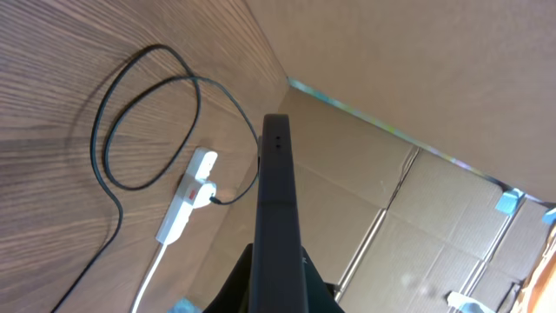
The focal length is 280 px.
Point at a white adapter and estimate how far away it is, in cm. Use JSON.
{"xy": [195, 190], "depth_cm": 52.2}
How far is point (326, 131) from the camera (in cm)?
88.7
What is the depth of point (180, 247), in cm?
69.6
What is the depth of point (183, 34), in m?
0.361
